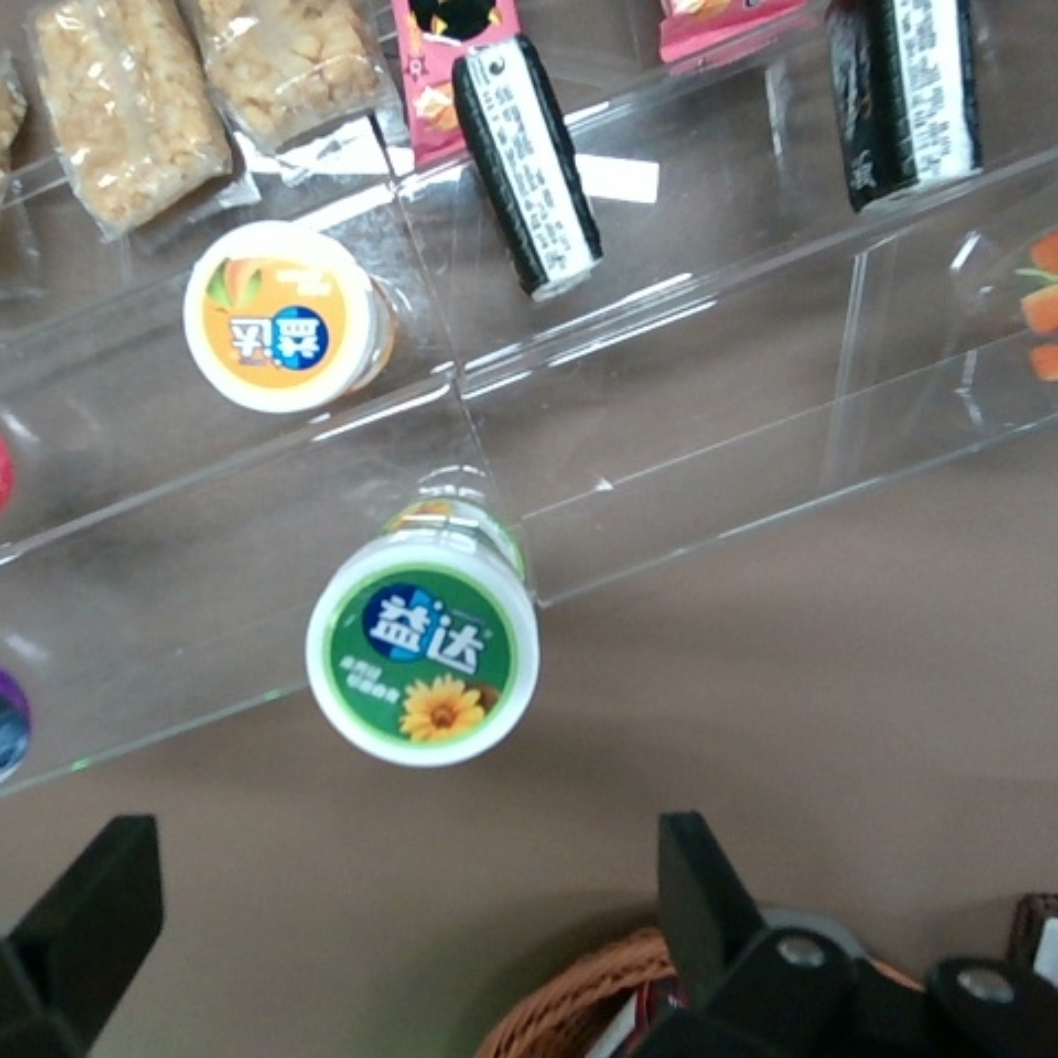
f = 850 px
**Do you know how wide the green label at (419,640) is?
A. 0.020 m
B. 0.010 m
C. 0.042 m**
C

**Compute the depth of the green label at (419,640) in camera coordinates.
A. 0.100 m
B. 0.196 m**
B

